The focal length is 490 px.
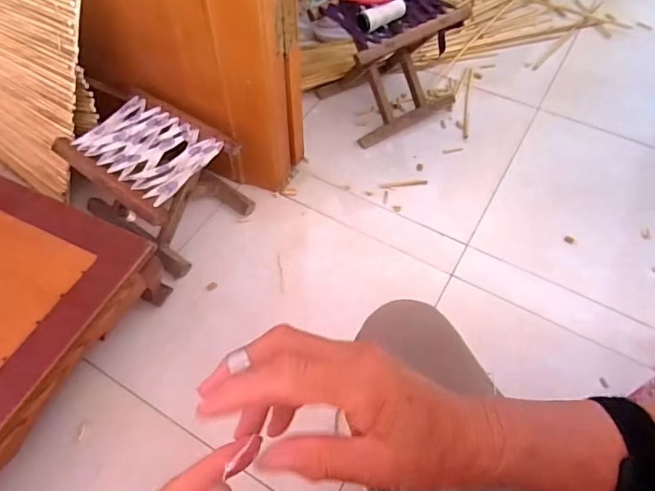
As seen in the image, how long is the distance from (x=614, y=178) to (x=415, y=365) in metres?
0.84

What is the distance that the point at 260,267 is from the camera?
0.93 metres

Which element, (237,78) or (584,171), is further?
(584,171)

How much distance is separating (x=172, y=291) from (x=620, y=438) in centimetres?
77.3

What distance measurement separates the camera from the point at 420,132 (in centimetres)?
112.3

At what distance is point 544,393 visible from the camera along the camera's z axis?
2.567 feet

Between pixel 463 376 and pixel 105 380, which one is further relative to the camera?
pixel 105 380

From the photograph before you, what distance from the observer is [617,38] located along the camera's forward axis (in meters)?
1.29

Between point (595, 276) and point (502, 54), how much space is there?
648 millimetres

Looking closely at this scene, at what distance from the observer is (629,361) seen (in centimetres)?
84.9

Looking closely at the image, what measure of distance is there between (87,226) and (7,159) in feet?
1.33

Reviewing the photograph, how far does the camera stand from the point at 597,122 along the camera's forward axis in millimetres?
1149

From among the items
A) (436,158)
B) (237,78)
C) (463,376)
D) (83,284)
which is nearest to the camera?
(463,376)

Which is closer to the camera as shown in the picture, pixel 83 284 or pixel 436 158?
pixel 83 284

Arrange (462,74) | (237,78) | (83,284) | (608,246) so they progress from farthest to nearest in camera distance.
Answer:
(462,74), (608,246), (237,78), (83,284)

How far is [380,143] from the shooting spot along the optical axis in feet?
3.62

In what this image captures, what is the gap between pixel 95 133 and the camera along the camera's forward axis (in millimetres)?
870

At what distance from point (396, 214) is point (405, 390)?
0.81m

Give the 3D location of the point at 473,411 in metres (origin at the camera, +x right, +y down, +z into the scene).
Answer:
(0.075, 0.085, 0.252)

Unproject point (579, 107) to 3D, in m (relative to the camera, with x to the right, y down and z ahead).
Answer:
(0.599, -0.328, 1.170)

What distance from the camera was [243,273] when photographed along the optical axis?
3.037 ft

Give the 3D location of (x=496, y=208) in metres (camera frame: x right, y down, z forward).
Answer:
(0.347, -0.076, 1.005)

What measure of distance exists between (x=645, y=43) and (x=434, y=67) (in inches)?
21.81
